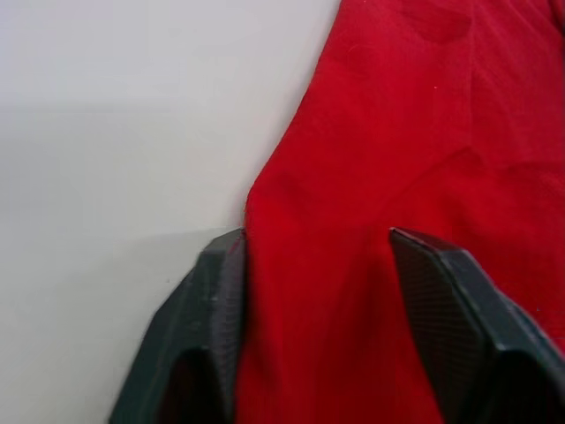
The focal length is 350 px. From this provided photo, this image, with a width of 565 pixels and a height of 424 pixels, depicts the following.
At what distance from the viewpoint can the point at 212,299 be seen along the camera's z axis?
0.211 feet

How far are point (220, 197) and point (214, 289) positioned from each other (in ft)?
0.167

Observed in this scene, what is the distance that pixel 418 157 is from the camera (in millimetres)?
127

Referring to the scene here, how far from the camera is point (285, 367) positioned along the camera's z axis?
0.257ft

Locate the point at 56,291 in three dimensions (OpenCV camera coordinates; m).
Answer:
(-0.056, 0.020, 0.085)

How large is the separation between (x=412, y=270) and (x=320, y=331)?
0.088 feet

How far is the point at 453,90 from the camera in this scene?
0.149m

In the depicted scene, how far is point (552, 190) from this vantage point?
0.433 ft

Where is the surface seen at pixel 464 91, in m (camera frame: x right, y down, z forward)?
(0.079, -0.052, 0.150)

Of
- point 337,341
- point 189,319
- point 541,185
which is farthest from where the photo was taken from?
point 541,185

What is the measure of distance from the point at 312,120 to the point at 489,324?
0.272ft

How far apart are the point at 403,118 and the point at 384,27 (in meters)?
0.052

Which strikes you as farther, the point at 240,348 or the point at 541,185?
the point at 541,185

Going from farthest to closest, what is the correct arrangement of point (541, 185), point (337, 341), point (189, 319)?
point (541, 185), point (337, 341), point (189, 319)

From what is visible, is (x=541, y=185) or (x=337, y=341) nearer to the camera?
(x=337, y=341)

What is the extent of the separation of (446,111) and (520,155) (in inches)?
1.41

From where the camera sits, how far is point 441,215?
0.118 meters

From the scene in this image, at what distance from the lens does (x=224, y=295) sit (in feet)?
0.224

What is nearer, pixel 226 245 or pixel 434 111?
pixel 226 245

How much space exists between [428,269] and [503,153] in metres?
0.096

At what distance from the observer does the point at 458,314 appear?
0.064 meters

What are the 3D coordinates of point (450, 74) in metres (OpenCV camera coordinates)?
(0.075, -0.061, 0.153)

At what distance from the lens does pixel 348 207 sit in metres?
0.107
